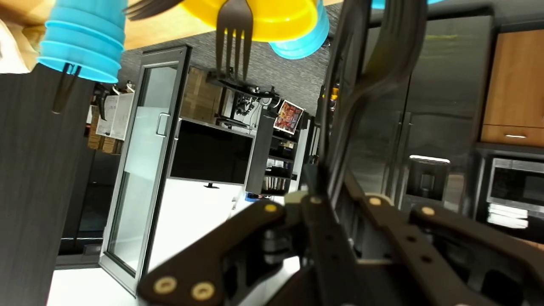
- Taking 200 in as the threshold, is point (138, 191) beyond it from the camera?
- No.
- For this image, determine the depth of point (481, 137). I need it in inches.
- 69.7 in.
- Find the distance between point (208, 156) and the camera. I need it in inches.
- 155.8 in.
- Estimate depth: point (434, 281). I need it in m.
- 0.076 m.
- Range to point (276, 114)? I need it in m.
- 4.689 m.
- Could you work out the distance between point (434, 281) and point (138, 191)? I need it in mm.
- 3832 mm.
